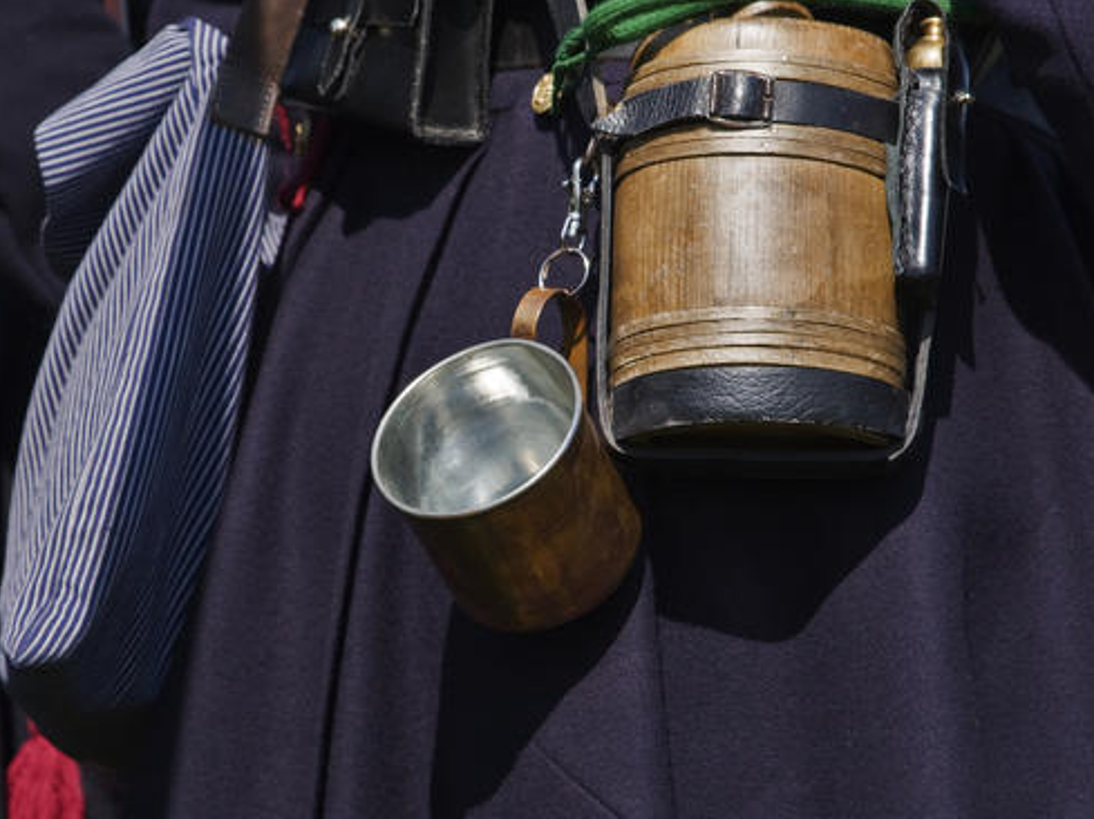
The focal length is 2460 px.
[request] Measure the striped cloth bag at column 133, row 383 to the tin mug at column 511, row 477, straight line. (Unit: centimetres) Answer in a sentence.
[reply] The distance of the striped cloth bag at column 133, row 383 from the tin mug at column 511, row 477 is about 15.4 centimetres.
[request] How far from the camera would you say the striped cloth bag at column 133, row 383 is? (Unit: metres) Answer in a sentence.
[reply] In camera coordinates, the striped cloth bag at column 133, row 383 has a depth of 0.946 metres.
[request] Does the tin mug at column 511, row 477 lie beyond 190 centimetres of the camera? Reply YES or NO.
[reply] NO.
